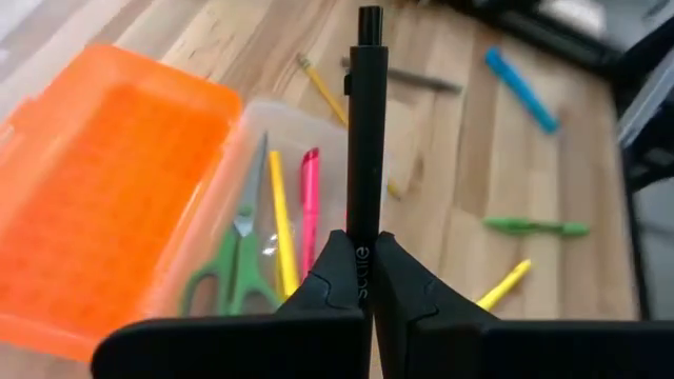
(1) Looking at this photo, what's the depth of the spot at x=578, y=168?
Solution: Approximately 415 mm.
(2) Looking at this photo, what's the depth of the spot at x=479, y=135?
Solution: Approximately 393 mm.
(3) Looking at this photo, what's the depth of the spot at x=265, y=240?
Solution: Approximately 273 mm.
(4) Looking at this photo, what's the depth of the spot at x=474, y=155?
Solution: Approximately 379 mm.
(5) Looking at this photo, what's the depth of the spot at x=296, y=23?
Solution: Approximately 390 mm.
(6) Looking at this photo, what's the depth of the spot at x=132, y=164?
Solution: Approximately 274 mm.
